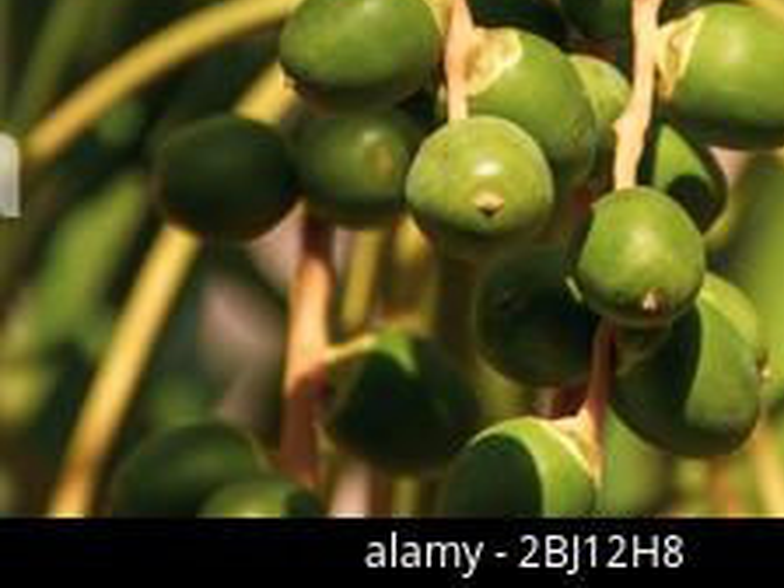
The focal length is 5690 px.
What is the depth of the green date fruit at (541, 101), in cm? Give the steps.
Endpoints: (475, 47), (597, 154)
True span ≈ 2.0 cm
Apparent span = √((597 − 475)² + (154 − 47)²) = 162 px
Depth = focal length × true span / apparent span = 5690 × 2.0 / 162 = 70.2 cm
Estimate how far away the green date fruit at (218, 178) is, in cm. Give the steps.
Endpoints: (153, 179), (297, 180)
True span ≈ 2.0 cm
Apparent span = √((297 − 153)² + (180 − 179)²) = 144 px
Depth = focal length × true span / apparent span = 5690 × 2.0 / 144 = 79.0 cm
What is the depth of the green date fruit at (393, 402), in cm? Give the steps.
Endpoints: (326, 402), (478, 402)
True span ≈ 2.2 cm
Apparent span = 478 − 326 = 152 px
Depth = focal length × true span / apparent span = 5690 × 2.2 / 152 = 82.4 cm
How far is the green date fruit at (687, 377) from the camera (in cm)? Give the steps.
Endpoints: (639, 437), (746, 339)
True span ≈ 1.9 cm
Apparent span = √((746 − 639)² + (437 − 339)²) = 145 px
Depth = focal length × true span / apparent span = 5690 × 1.9 / 145 = 74.6 cm
